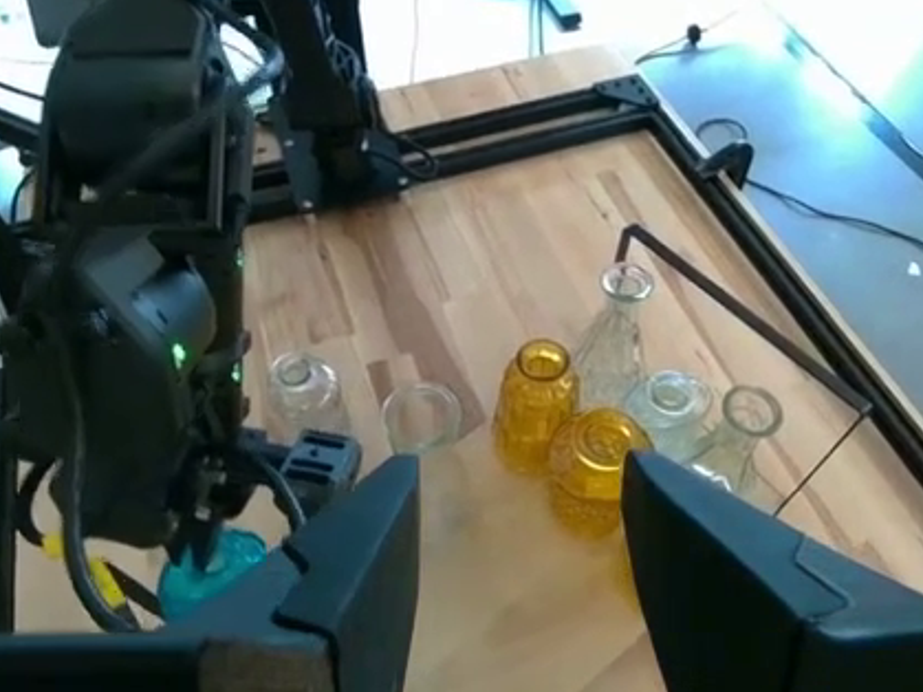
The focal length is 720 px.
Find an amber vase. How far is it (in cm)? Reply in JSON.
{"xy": [538, 393], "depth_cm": 48.9}
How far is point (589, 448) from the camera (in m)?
0.465
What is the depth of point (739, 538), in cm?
7.5
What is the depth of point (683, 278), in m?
0.727
